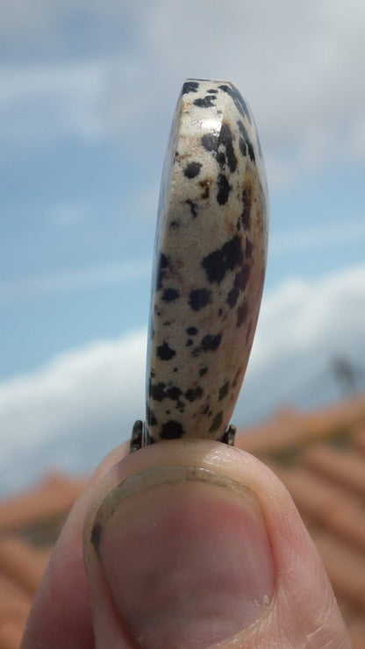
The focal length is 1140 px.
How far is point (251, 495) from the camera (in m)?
0.096
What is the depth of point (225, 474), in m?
0.094
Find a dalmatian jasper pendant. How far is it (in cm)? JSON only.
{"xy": [204, 267], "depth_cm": 9.0}
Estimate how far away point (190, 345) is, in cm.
9.4
